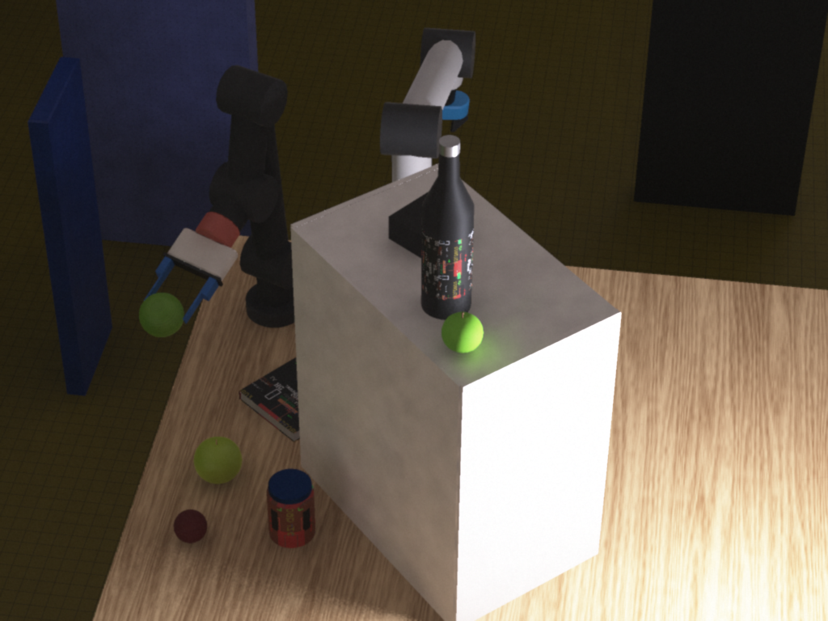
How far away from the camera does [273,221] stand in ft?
11.968

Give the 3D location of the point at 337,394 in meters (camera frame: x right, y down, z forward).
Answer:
(-0.125, 0.136, 3.264)

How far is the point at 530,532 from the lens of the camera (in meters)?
3.202

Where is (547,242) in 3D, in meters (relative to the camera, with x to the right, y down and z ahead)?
(0.366, -0.187, 5.473)

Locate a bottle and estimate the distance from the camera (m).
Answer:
[447,238], 2.900 m

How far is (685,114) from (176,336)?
1.488 metres

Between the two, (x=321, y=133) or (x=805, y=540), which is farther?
(x=321, y=133)

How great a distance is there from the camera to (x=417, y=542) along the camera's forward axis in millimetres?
3219

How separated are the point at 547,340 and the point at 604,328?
10.3 cm

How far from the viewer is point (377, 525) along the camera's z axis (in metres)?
3.331

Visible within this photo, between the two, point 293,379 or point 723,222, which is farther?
point 723,222

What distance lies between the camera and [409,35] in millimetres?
6263

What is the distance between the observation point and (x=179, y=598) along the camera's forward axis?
3.279 m

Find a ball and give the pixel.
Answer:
(190,525)

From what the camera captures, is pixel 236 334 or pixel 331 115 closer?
pixel 236 334

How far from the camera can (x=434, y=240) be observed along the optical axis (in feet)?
9.546

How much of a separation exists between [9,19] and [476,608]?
3662mm

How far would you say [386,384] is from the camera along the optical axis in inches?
121.81

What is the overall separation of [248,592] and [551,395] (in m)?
0.640
